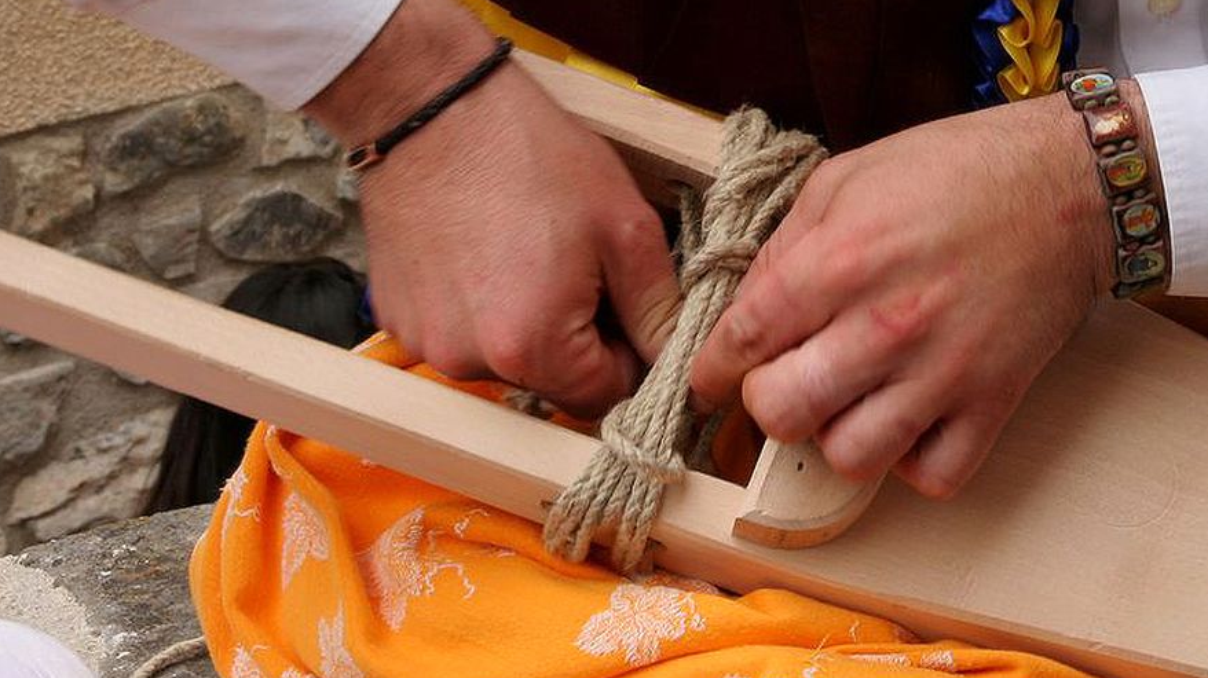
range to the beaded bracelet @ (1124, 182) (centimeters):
93.2
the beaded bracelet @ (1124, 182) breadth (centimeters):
1.8
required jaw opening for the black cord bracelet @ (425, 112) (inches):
0.2
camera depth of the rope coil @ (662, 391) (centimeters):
92.1
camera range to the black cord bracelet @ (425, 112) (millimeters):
961
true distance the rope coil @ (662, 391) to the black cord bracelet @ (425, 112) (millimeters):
129
